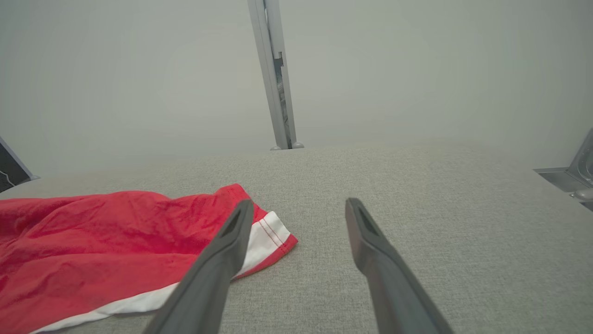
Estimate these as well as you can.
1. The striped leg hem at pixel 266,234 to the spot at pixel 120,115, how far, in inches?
30.3 in
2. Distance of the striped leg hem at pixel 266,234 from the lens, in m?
0.212 m
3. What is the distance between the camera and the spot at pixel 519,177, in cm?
29.2 cm
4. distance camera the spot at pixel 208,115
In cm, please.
69.9 cm
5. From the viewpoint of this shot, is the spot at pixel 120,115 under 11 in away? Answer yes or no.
No
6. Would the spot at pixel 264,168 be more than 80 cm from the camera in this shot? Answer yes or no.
No
